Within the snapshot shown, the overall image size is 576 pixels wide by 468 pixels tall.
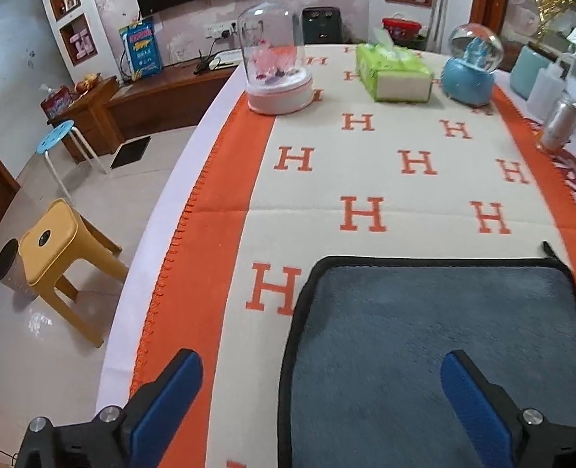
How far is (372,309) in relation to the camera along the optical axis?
0.728 feet

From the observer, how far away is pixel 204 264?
0.280 m

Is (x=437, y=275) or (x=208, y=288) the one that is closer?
(x=437, y=275)

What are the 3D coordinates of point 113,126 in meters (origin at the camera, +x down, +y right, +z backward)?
(-0.820, -1.290, -1.809)

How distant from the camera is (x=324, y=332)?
21.4 cm

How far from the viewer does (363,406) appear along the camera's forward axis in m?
0.173

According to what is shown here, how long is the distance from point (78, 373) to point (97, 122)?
1.588 m

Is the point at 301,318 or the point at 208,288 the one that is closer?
the point at 301,318

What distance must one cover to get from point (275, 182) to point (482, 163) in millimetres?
274

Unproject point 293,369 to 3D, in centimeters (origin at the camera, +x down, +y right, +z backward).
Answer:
(9.6, 0.3, -19.6)

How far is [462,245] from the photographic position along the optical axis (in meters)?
0.258

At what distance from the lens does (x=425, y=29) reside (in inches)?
51.51

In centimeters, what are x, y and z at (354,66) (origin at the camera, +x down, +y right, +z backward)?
(-34.5, 12.4, -52.5)

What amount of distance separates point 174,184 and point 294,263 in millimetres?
200

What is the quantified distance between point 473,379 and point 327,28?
5.810 feet

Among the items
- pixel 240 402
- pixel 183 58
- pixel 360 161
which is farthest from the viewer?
pixel 183 58

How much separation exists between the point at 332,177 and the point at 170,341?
0.786 ft

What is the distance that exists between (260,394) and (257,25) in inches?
16.94

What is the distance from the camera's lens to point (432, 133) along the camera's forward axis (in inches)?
14.63

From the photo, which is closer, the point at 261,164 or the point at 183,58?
the point at 261,164

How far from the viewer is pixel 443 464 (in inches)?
5.22

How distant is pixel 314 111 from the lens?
423 mm

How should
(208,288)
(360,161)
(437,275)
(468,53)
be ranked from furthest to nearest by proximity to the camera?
(468,53), (360,161), (208,288), (437,275)
